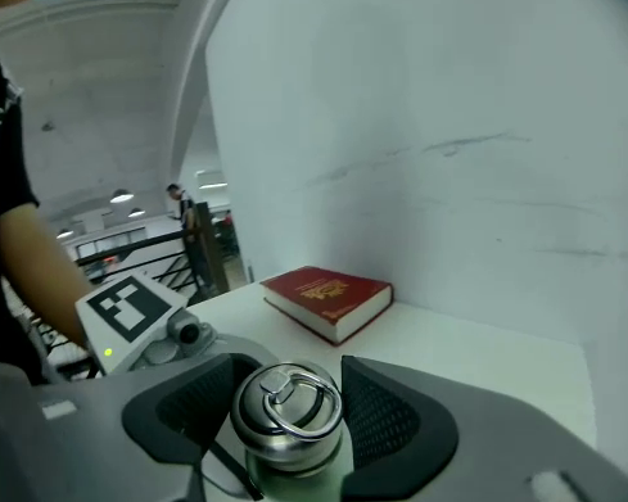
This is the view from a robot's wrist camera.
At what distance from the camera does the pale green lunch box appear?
No pale green lunch box in this image
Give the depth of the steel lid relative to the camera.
Around 6.7 cm
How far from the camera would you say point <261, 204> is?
Around 71.7 cm
